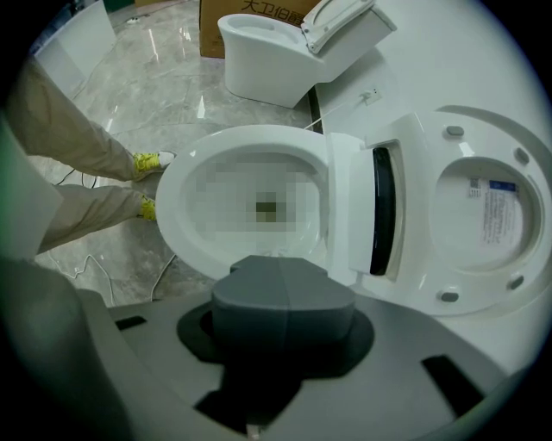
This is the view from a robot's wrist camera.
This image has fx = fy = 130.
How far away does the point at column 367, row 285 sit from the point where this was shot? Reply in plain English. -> In camera coordinates, the point at column 367, row 285 has a depth of 0.255 metres.
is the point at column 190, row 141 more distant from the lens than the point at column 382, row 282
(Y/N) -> Y
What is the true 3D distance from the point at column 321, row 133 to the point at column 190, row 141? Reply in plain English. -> distance from the point at column 321, row 133 to the point at column 190, row 141 is roughly 0.738 metres
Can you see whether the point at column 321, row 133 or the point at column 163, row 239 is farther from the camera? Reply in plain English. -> From the camera's viewpoint, the farther of the point at column 321, row 133 and the point at column 163, row 239 is the point at column 321, row 133.
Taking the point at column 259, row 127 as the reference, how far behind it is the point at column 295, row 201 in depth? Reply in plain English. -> The additional distance from the camera to the point at column 295, row 201, beyond the point at column 259, row 127, is 0.208 metres.
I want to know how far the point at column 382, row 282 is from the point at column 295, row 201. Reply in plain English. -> The direct distance between the point at column 382, row 282 and the point at column 295, row 201 works out to 0.348 metres.
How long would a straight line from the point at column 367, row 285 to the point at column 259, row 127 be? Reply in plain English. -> The direct distance between the point at column 367, row 285 and the point at column 259, row 127 works out to 0.439 metres.
